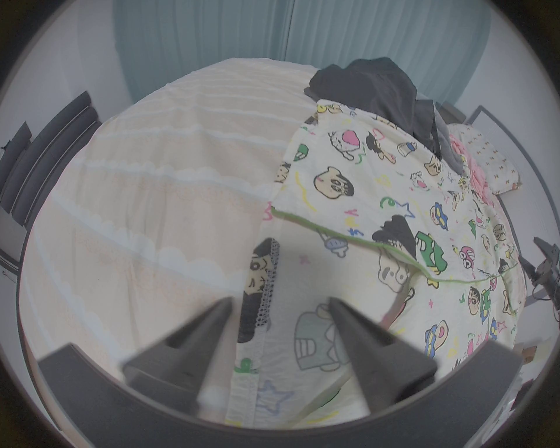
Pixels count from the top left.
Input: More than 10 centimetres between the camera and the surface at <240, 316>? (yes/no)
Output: No.
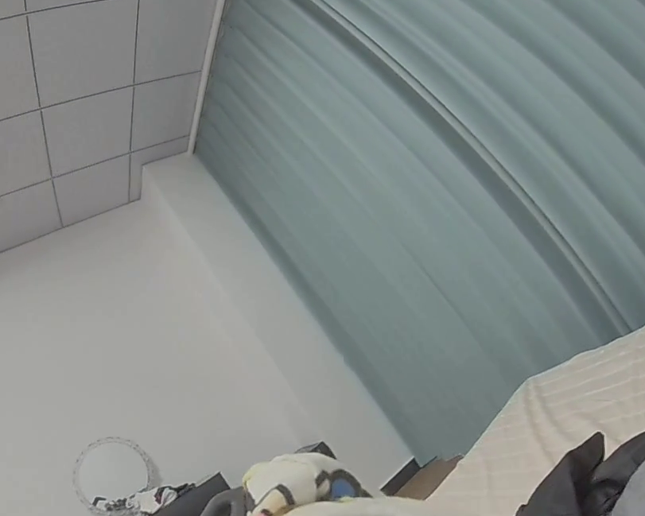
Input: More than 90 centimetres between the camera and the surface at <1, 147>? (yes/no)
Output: Yes.
